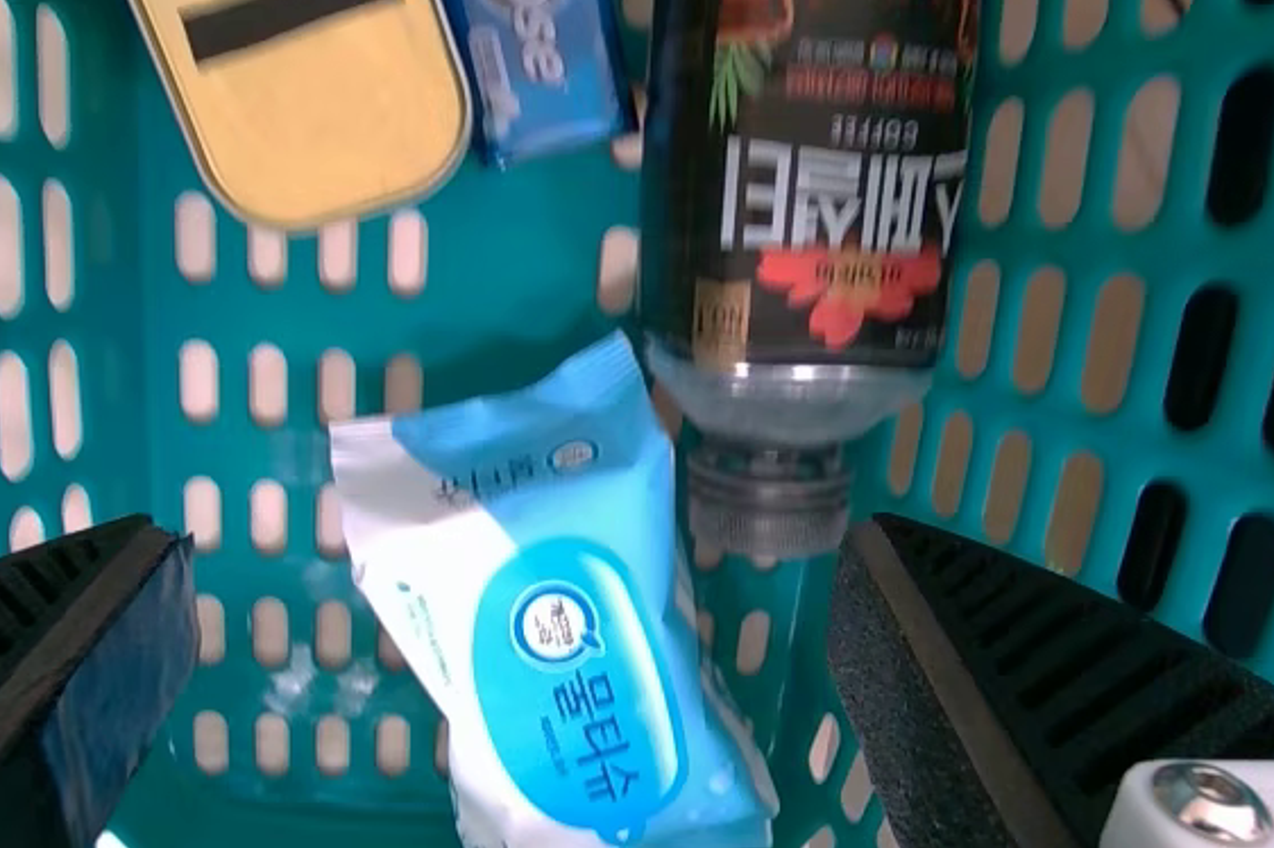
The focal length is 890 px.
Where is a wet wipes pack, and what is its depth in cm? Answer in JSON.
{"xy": [588, 715], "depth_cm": 20.9}
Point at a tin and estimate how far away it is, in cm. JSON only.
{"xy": [338, 125], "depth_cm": 17.5}
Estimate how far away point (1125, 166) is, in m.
0.158
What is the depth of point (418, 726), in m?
0.269
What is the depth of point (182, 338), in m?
0.230
